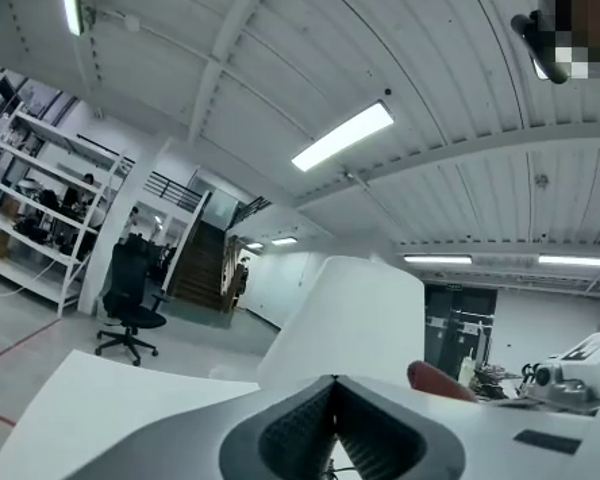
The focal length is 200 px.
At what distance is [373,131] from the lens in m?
1.491

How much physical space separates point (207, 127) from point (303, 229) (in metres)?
2.764

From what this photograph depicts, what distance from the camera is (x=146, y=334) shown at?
2.150m

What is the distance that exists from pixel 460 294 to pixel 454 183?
293.9cm

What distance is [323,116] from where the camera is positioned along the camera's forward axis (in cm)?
203.6

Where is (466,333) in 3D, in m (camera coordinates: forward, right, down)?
(3.051, 3.428, 1.824)

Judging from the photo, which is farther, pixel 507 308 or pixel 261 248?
pixel 261 248

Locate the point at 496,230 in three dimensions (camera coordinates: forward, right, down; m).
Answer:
(2.132, 2.738, -0.263)

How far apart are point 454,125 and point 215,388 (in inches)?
92.96

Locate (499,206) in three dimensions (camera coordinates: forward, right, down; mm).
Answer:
(1814, 2367, -532)

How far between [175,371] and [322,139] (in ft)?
8.687

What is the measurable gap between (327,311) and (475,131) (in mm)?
2164

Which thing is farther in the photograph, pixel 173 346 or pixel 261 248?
pixel 261 248

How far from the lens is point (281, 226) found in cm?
495.0

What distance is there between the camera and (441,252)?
3.020m

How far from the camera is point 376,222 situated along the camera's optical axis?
3431 mm

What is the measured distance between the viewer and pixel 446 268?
3511 millimetres

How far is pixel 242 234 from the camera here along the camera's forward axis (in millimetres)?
5360

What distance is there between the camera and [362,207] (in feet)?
10.529

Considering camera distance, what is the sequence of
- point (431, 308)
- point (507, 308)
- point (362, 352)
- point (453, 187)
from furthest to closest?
point (431, 308)
point (507, 308)
point (453, 187)
point (362, 352)

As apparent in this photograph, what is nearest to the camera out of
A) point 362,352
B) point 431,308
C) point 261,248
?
point 362,352

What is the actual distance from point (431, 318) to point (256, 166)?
186.35 inches

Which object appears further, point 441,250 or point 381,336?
point 441,250
